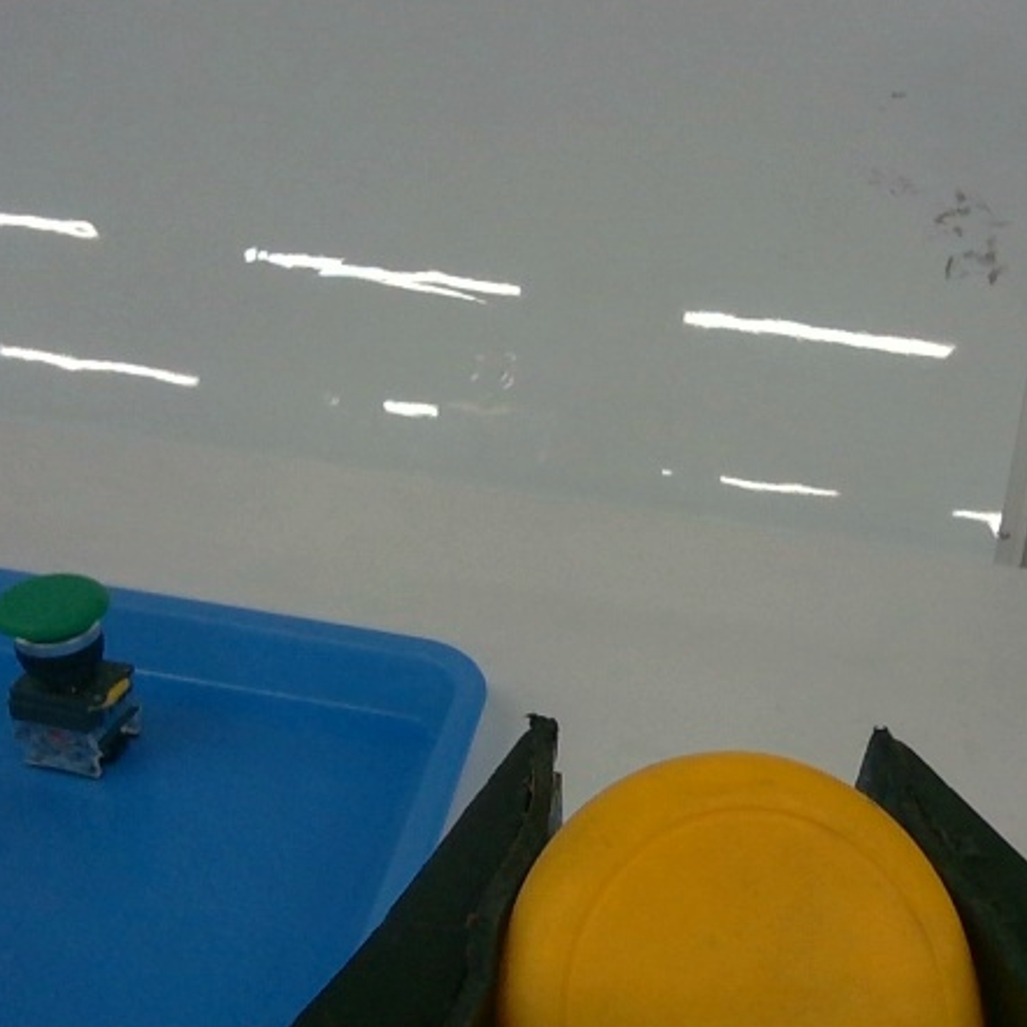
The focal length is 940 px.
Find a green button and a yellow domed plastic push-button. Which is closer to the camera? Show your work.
Green button: at (54, 607), depth ≈ 34.3 cm
Yellow domed plastic push-button: at (730, 925), depth ≈ 7.1 cm
Depths: 7.1 < 34.3
Closer to the camera: yellow domed plastic push-button
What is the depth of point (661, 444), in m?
0.64
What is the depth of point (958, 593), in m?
0.59
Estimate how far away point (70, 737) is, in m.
0.36
